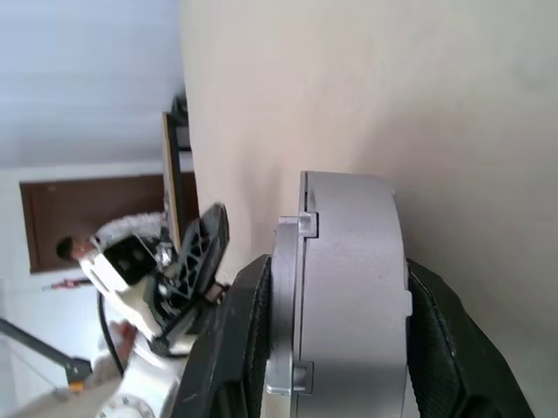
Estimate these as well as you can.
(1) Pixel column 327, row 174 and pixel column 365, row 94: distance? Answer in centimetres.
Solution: 6.9 centimetres
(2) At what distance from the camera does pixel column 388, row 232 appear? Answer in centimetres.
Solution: 7.8 centimetres
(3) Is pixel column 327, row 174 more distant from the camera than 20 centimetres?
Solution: nope
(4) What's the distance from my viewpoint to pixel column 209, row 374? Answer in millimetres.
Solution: 60 millimetres
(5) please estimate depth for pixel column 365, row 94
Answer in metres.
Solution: 0.148 metres
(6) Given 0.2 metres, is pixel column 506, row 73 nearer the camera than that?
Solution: yep
